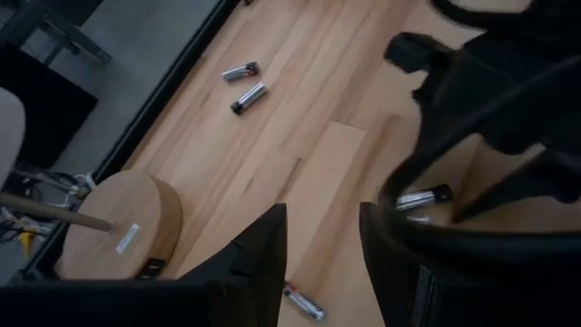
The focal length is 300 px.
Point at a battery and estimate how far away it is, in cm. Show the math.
Location: (249, 69)
Edges: (223, 78), (258, 67)
Size in pixels = √((258 - 223)² + (78 - 67)²) = 37 px
Real size ≈ 5.0 cm
Depth = focal length · real size / size in pixels = 300 · 5.0 / 37 = 40.5 cm
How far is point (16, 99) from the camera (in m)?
0.212
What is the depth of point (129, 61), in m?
2.170
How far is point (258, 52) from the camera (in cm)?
39.8
